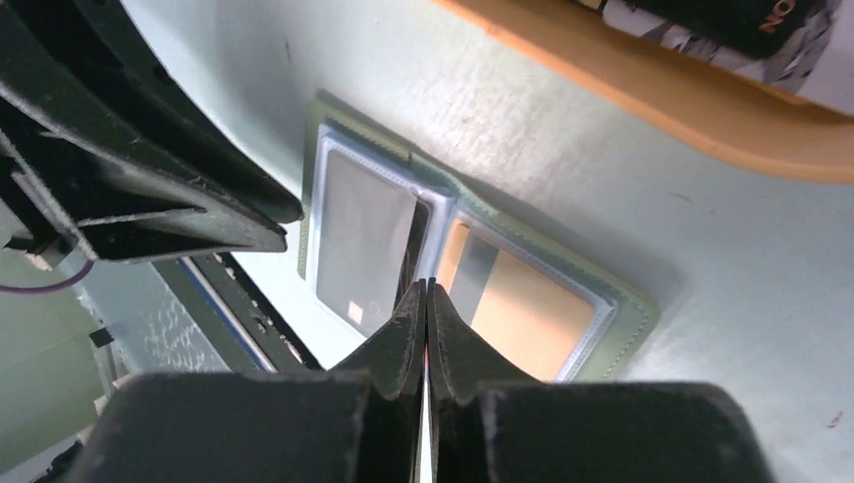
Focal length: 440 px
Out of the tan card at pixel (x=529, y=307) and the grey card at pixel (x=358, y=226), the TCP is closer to the tan card.
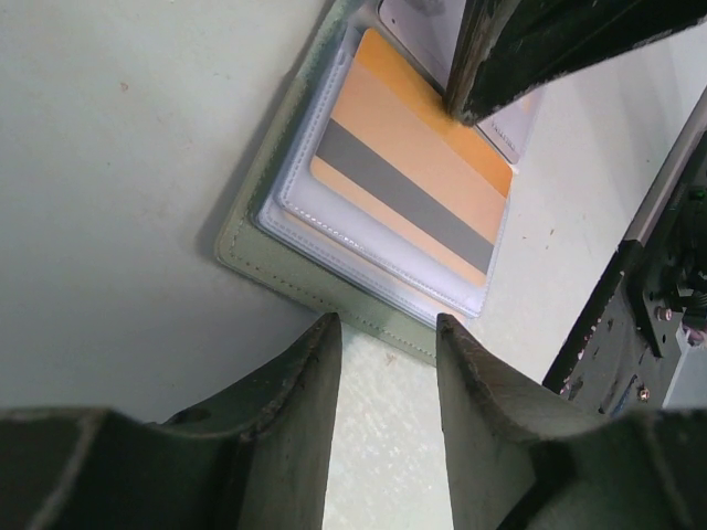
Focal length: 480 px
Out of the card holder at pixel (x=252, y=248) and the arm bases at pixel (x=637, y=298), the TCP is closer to the card holder.
